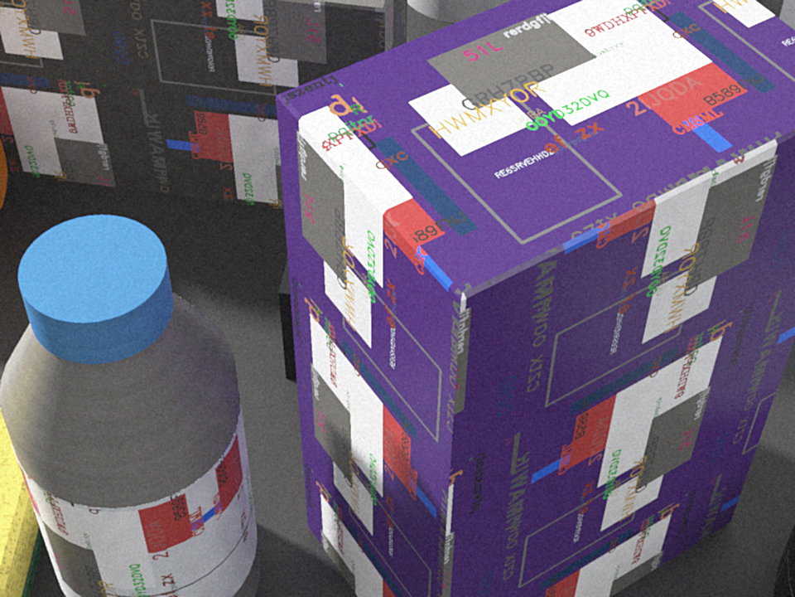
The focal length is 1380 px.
The spot at (330,335) vs the spot at (535,274): how much deeper into the scene is the first? Measure in centimeters. Digits only.
=> 5.8
Depth reading at the bottle at (128,421)? Measure in centimeters. Digits only.
=> 29.0
Along the viewing direction, how far away is the spot at (700,196)? Measure in centimeters. Digits only.
=> 25.6
